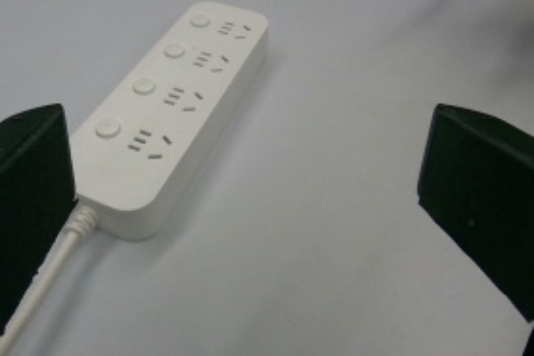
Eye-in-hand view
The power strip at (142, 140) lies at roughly 25 centimeters from the camera.
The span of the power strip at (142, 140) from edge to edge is 7 centimeters.
